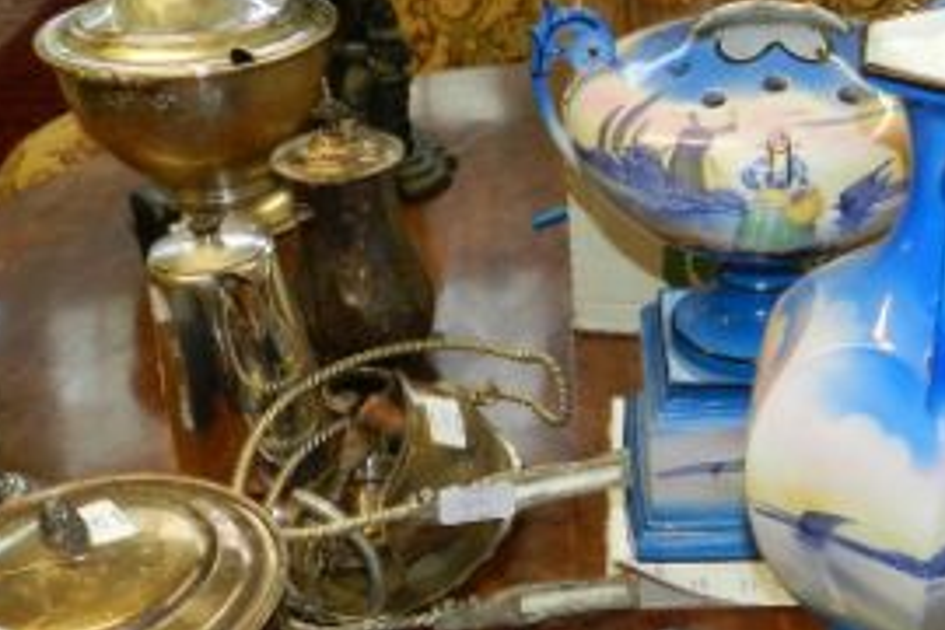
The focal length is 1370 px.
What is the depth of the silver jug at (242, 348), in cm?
96.8
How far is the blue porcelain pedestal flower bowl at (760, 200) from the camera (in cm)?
79.9
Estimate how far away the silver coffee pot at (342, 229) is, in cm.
100.6
